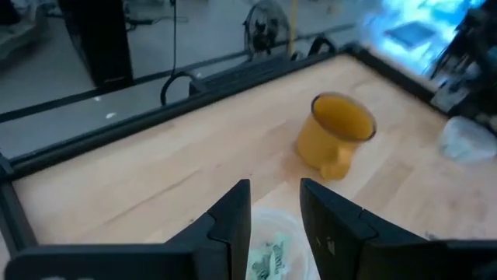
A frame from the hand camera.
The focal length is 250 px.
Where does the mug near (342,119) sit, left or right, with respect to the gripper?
right

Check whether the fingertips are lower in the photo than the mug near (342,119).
yes

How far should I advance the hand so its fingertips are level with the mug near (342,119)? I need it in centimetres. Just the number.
35.6

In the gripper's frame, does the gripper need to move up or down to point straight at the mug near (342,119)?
down

